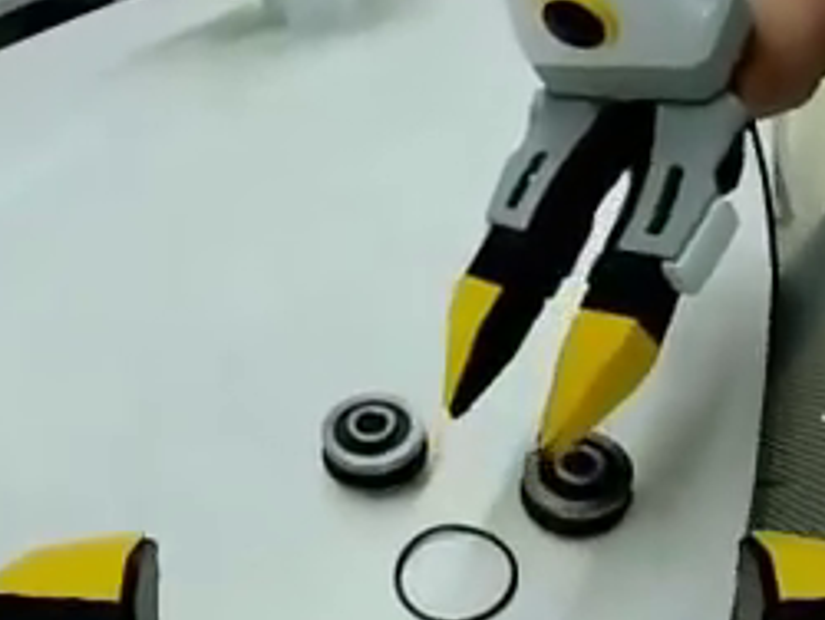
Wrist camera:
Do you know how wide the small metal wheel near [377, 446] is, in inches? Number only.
1.6
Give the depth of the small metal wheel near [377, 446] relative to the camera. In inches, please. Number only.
10.3
